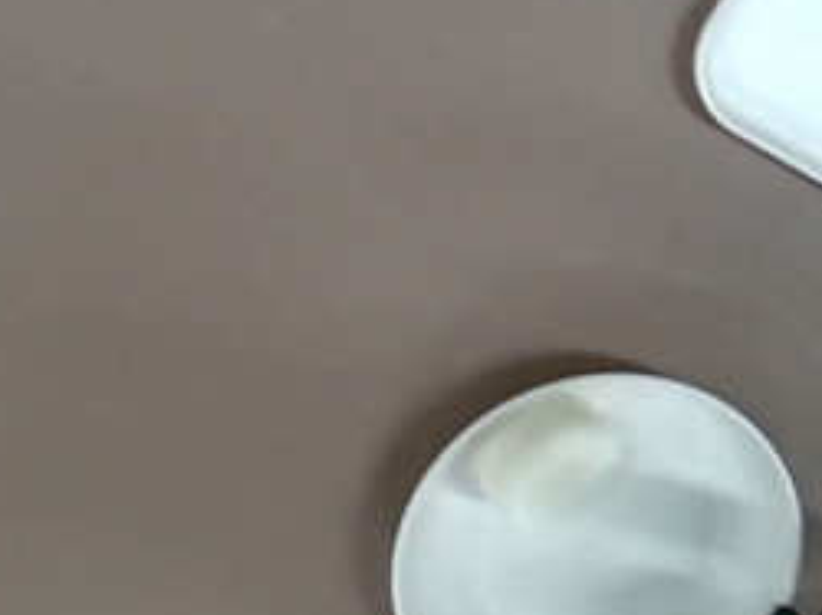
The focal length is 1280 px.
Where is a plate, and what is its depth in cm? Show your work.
Pixel: (596, 541)
Endpoints: (396, 559), (797, 559)
Size in pixels = 797 - 396 = 401 px
Real size ~ 20.1 cm
Distance from the camera = focal length * real size / size in pixels = 1280 * 20.1 / 401 = 64.2 cm
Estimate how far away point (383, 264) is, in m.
0.58
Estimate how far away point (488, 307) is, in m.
0.59
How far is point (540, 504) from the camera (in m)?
0.62
